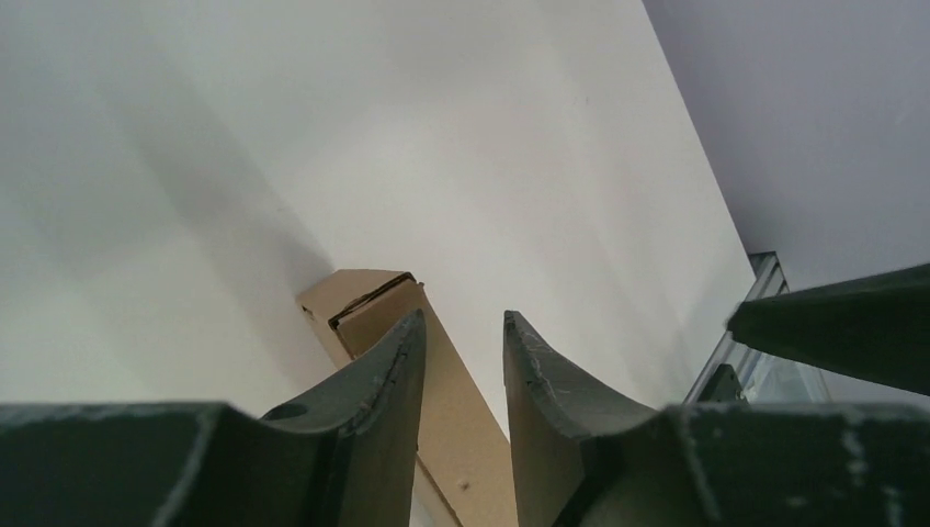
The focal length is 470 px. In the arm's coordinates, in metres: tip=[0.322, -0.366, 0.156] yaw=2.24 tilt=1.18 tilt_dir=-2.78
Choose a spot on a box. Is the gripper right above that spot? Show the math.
Box: at (463, 458)
Going straight down, the gripper lands at: (314, 338)
Error right in the picture: about 0.015 m
Error up in the picture: about -0.046 m
Picture right, in the arm's axes = (cos(yaw), sin(yaw)) = (cos(2.24), sin(2.24)) = (-0.620, 0.784)
Picture up, in the arm's axes = (-sin(yaw), cos(yaw)) = (-0.784, -0.620)
Move = error right * picture right + error up * picture up = 0.015 * (-0.620, 0.784) + (-0.046) * (-0.784, -0.620) = (0.027, 0.040) m
Goal = tip + move = (0.322, -0.366) + (0.027, 0.040) = (0.349, -0.326) m
Length of the move = sqrt(0.027^2 + 0.040^2) = 0.048 m
Lined up (within 0.02 m)? 0.048 >= 0.02, so no
